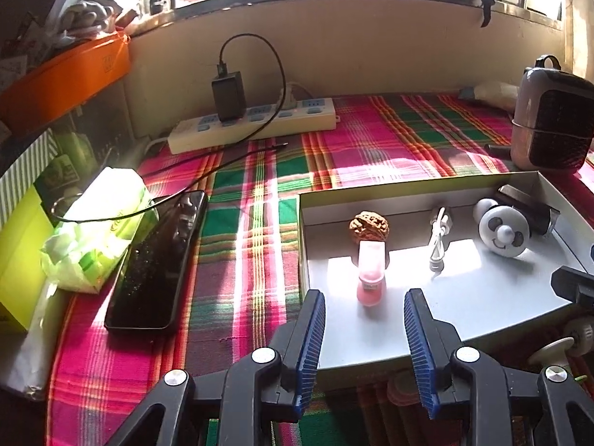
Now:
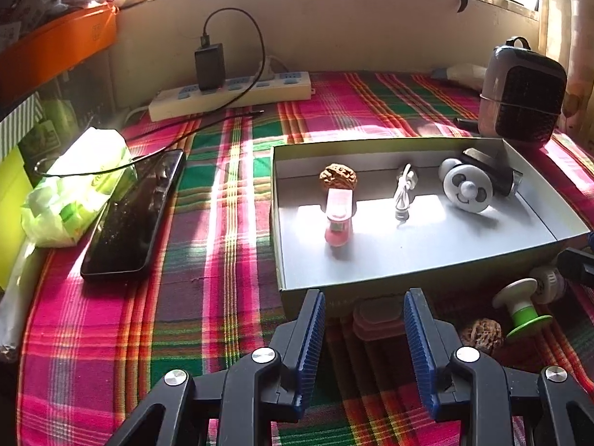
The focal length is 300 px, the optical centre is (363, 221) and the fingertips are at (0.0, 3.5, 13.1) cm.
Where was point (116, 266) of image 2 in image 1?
[140, 322]
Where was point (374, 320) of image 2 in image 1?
[409, 392]
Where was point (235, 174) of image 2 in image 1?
[260, 220]
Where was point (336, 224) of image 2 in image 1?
[368, 283]
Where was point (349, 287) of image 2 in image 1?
[384, 363]
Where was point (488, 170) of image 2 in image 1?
[524, 208]
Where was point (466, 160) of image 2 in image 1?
[501, 199]
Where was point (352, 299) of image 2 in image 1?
[386, 371]
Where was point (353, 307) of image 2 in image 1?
[387, 377]
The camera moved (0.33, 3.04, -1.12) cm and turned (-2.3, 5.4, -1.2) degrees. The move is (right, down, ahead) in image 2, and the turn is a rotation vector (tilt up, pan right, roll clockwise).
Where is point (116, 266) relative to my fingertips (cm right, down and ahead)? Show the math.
Same point in image 1: (140, 322)
Lens distortion: too large to triangulate
Estimated depth ≈ 16.4 cm
Right of the camera ≈ -18.4 cm
Down from the camera ≈ 3.4 cm
From the fingertips = (right, down, depth) - fingertips = (-18.4, 3.4, 16.4) - (0.0, 3.5, 13.1) = (-18.4, -0.1, 3.3) cm
Between the fingers? no
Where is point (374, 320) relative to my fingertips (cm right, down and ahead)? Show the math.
Same point in image 1: (409, 392)
Lens distortion: too large to triangulate
Estimated depth ≈ 15.1 cm
Right of the camera ≈ 0.6 cm
Down from the camera ≈ 5.2 cm
From the fingertips = (right, down, depth) - fingertips = (0.6, 5.2, 15.1) - (0.0, 3.5, 13.1) = (0.6, 1.7, 2.0) cm
Between the fingers? no
